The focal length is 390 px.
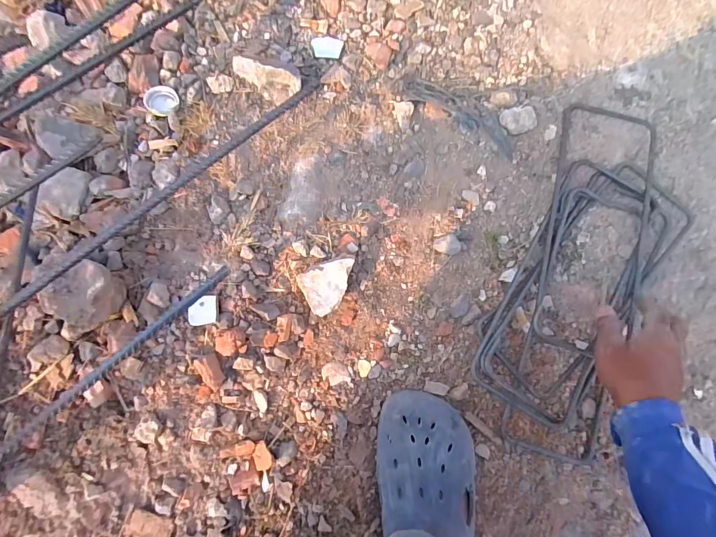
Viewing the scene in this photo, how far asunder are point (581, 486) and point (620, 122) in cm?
50.4

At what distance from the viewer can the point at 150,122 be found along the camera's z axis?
505 mm

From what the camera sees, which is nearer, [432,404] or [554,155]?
[432,404]

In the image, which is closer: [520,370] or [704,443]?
[704,443]

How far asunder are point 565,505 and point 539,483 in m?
0.045

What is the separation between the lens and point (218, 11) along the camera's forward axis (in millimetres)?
533

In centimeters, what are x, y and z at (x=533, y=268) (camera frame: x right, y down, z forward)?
(23.5, 0.0, 52.6)

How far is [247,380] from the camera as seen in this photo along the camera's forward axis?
19.29 inches

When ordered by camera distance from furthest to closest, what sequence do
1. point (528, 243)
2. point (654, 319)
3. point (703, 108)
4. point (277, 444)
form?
point (703, 108) > point (528, 243) > point (277, 444) > point (654, 319)

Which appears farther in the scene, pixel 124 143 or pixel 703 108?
pixel 703 108

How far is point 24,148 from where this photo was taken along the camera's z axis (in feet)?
1.622

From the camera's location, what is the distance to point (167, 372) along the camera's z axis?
1.563ft

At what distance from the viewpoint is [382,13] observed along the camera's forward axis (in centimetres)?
55.8

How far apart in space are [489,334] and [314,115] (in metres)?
0.371

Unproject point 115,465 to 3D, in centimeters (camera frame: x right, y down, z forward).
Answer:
(-28.6, 23.2, 46.2)

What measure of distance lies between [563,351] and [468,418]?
0.161 metres

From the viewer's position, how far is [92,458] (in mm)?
455

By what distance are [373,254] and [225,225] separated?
196 mm

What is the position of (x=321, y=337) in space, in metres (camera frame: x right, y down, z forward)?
(-0.047, 0.090, 0.506)

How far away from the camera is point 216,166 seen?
511mm

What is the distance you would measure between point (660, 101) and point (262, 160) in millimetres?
602

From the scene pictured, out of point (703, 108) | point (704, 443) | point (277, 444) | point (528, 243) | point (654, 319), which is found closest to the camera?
point (704, 443)

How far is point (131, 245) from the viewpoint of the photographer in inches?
19.84
